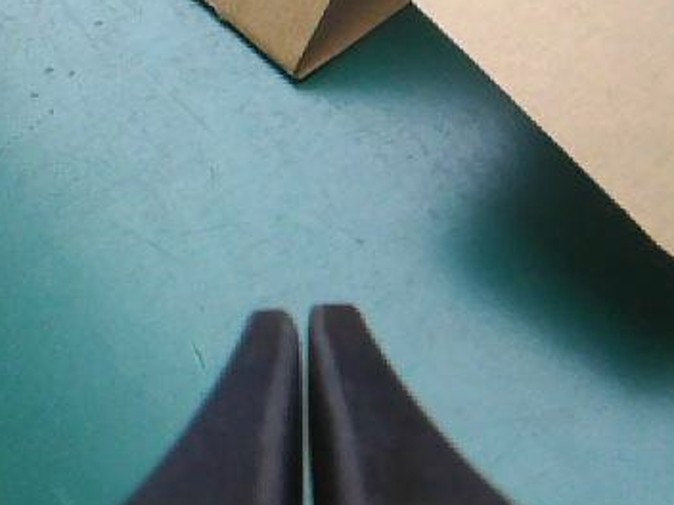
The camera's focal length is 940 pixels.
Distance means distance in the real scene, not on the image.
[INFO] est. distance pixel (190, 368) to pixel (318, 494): 20.3cm.
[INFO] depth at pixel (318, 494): 10.4cm.
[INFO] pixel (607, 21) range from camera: 23.5cm.
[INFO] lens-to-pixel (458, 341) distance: 29.5cm.
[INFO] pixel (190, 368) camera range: 30.2cm.
